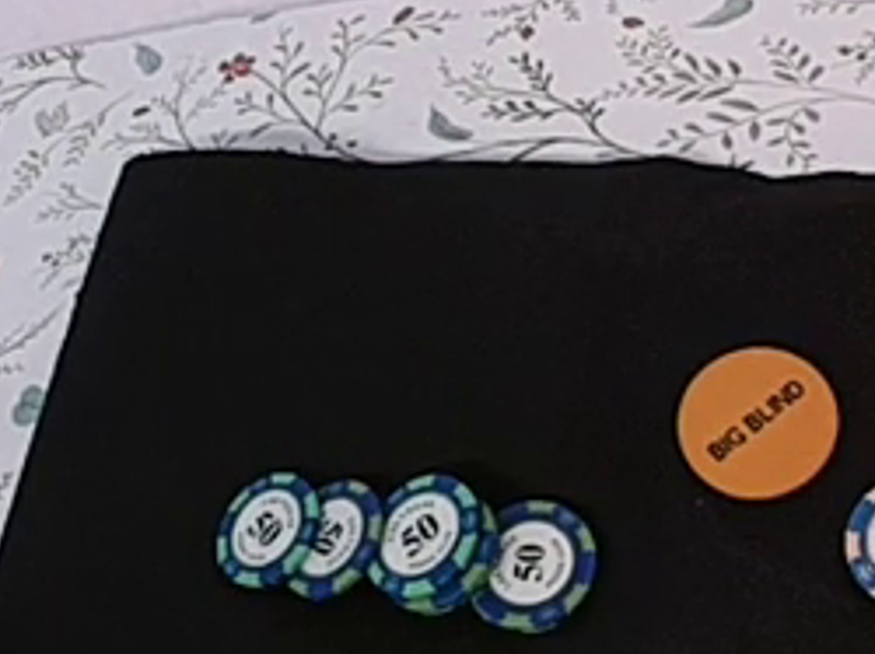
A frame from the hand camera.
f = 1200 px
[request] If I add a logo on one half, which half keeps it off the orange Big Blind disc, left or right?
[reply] left
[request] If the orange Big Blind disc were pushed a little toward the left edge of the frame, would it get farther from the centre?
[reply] no
